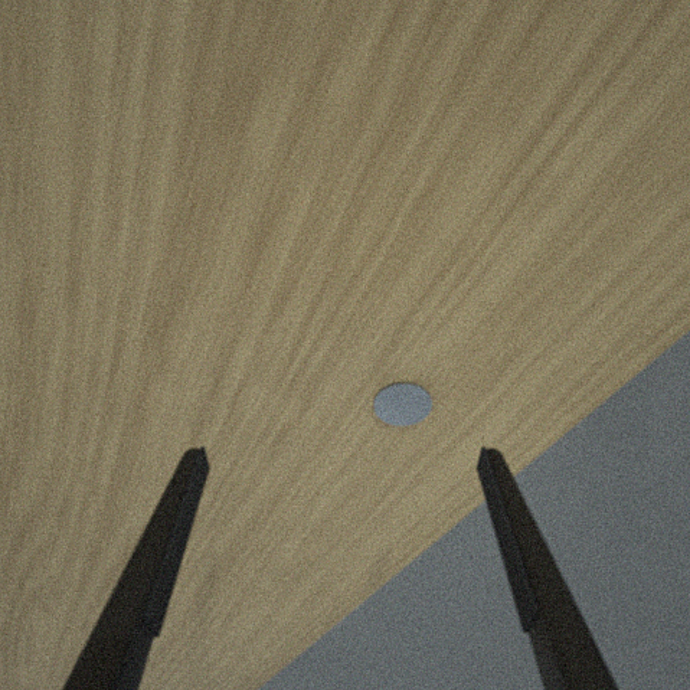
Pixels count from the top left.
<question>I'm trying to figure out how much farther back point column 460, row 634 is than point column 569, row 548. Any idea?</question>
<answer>Point column 460, row 634 is farther from the camera than point column 569, row 548 by 41.5 centimetres.</answer>
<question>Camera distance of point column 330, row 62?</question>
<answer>The distance between the camera and point column 330, row 62 comes out to 10.9 centimetres.</answer>
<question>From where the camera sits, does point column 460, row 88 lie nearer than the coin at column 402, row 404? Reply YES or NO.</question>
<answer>YES.</answer>
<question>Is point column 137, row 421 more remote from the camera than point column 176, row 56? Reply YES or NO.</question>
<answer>YES.</answer>
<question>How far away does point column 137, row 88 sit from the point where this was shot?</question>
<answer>The scene depth at point column 137, row 88 is 11.5 centimetres.</answer>
